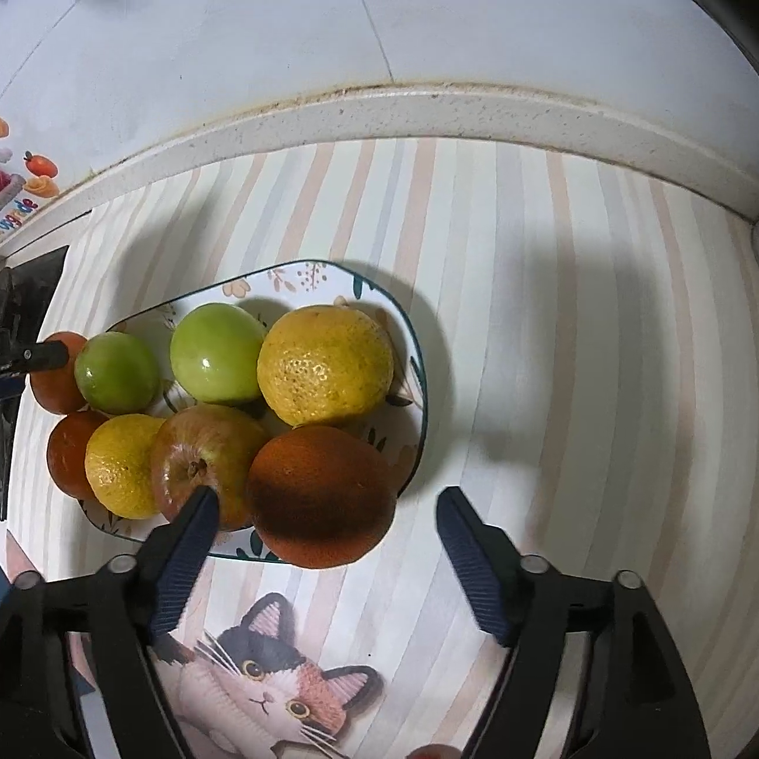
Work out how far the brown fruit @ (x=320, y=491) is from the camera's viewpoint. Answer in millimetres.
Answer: ~116 millimetres.
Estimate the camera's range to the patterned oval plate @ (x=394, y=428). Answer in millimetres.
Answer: ~163 millimetres.
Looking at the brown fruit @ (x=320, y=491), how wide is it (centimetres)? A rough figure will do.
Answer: ~5 centimetres.
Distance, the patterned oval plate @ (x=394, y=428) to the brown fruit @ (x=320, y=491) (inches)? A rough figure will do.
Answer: ~2 inches.
